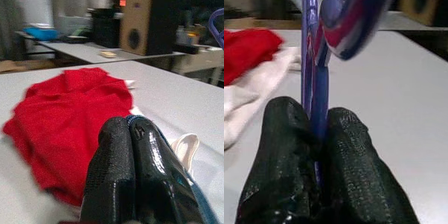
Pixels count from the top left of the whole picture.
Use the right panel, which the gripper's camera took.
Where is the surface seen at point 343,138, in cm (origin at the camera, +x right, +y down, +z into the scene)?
(0.1, 0.6, 7.6)

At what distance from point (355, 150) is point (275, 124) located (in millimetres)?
21

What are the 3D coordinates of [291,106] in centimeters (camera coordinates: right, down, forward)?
(-1.3, -0.1, 8.6)

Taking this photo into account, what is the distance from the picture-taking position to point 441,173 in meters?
0.32

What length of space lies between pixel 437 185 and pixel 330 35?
0.880ft

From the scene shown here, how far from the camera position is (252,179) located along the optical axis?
0.208 feet

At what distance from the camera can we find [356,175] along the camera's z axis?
6.5 centimetres

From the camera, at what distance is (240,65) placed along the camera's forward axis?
36.3 cm

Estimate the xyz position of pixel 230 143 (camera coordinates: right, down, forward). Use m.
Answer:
(-0.106, 0.033, 0.295)

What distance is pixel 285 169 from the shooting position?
0.205 ft

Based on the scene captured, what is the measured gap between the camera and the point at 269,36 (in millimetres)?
504

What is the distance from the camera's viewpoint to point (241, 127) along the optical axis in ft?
1.04

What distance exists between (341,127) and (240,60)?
318mm

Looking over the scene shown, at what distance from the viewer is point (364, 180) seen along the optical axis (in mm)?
64

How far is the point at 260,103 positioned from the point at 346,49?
322mm

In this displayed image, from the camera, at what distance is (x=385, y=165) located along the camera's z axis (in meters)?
0.07
